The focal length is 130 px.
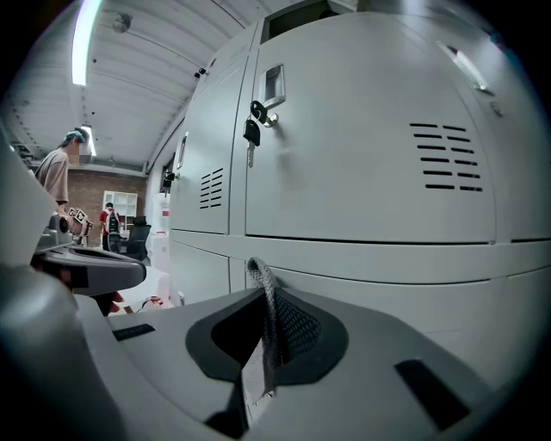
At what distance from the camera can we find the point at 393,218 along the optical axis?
0.262ft

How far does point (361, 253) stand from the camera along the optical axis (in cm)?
9.2

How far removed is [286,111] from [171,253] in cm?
41.5

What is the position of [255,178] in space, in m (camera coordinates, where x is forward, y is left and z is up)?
(0.149, 0.023, 0.051)

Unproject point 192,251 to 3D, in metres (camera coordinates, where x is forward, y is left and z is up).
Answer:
(0.229, 0.162, -0.060)

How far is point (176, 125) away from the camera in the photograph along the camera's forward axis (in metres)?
1.74

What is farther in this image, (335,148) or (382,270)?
(335,148)

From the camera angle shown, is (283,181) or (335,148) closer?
(335,148)

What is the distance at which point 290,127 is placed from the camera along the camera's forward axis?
4.97 inches

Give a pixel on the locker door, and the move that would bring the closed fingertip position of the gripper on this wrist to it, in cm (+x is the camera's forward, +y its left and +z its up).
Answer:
(362, 145), offset (-1.5, -8.3, 11.9)

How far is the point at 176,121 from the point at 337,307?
303.5 centimetres

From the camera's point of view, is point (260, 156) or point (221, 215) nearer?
point (260, 156)

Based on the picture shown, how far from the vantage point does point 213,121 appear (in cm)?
21.4

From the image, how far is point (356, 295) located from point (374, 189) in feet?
0.29

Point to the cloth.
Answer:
(257, 274)

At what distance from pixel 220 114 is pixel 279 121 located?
0.519 ft

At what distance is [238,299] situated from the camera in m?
0.09

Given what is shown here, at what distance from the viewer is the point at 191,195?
0.780ft

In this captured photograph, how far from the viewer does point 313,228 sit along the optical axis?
11.3 cm
